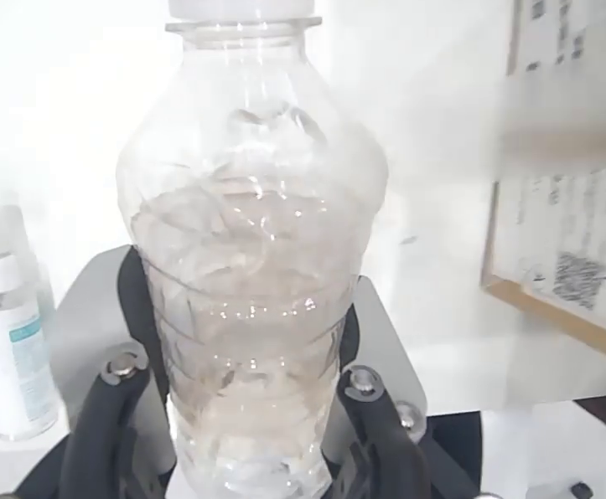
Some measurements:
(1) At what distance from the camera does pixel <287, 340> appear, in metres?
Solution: 0.100m or so.
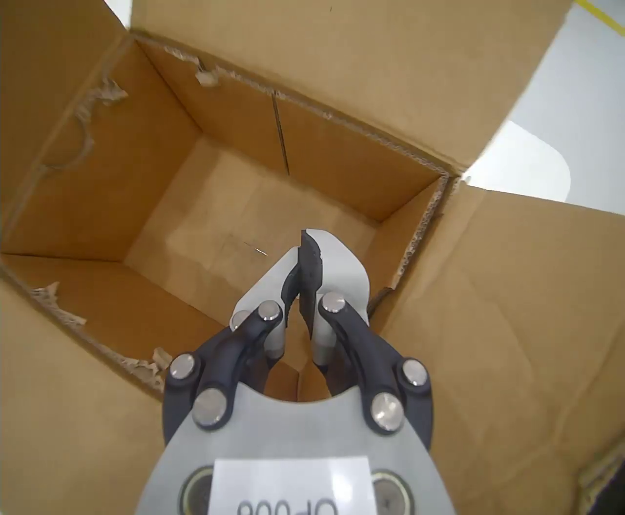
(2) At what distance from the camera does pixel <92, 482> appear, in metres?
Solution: 0.133m or so.
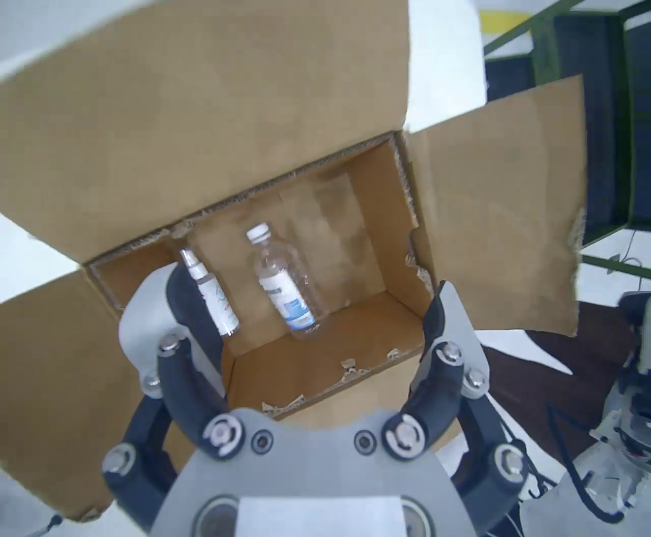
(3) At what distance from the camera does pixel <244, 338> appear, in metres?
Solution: 0.405m or so.
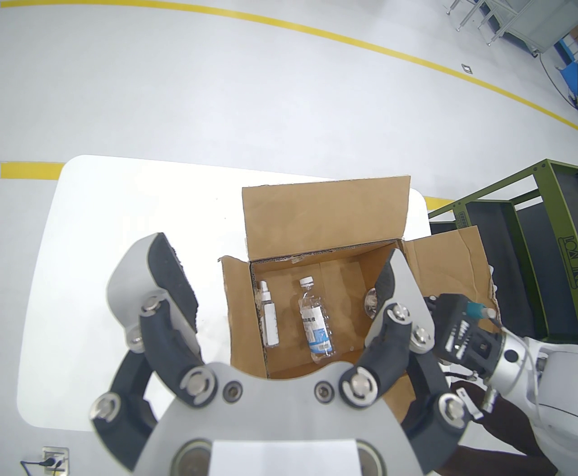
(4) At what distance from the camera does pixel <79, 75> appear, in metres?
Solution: 1.175m or so.
